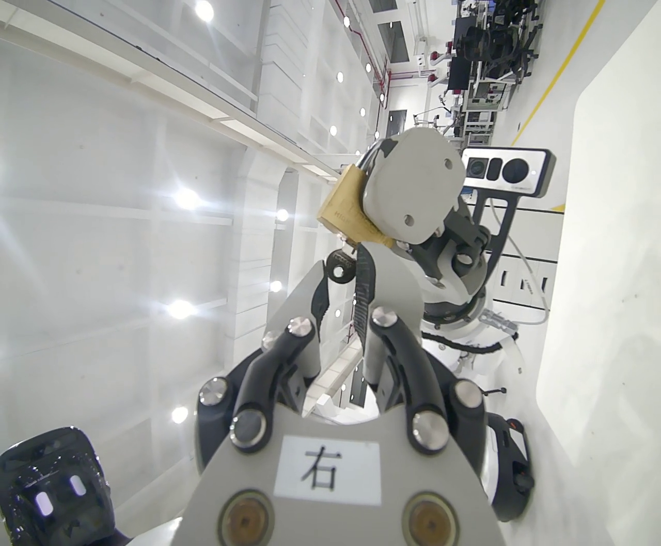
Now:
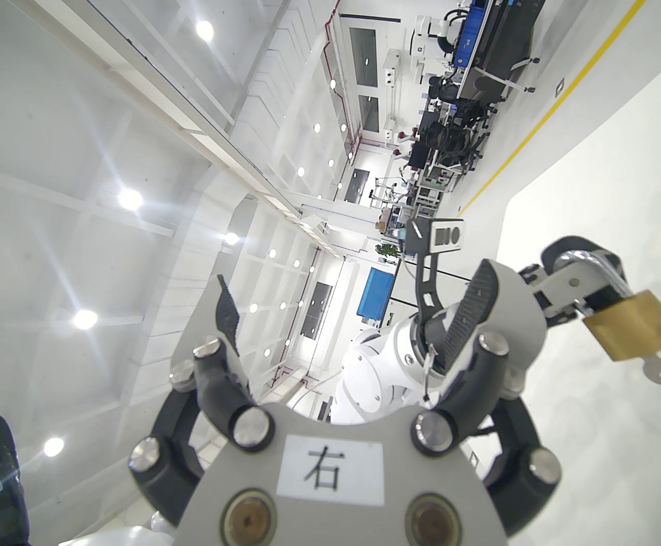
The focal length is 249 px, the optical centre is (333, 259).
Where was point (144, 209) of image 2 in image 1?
[202, 205]
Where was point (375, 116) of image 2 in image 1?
[402, 42]
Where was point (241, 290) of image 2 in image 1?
[302, 261]
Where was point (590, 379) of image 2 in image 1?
out of view
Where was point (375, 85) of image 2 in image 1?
[394, 6]
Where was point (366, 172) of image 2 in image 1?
[403, 112]
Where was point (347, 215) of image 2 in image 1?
hidden
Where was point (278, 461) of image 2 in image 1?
on the gripper
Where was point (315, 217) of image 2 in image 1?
hidden
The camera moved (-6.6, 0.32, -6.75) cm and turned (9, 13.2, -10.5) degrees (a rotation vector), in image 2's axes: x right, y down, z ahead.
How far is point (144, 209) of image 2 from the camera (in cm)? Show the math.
In image 1: (202, 205)
Lens distortion: too large to triangulate
Depth ≈ 331.0 cm
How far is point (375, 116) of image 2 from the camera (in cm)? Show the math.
In image 1: (402, 42)
Lens distortion: too large to triangulate
Depth ≈ 740.7 cm
